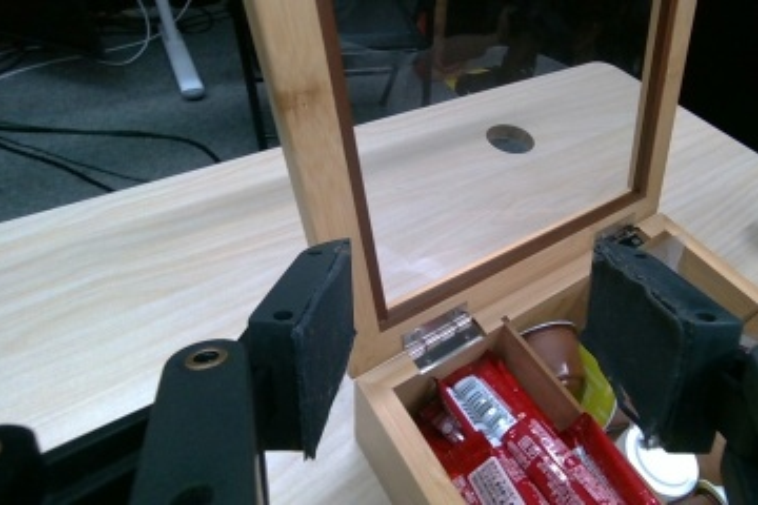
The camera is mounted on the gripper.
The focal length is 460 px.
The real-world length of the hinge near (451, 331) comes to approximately 4 centimetres.
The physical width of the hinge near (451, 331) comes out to 2 centimetres.
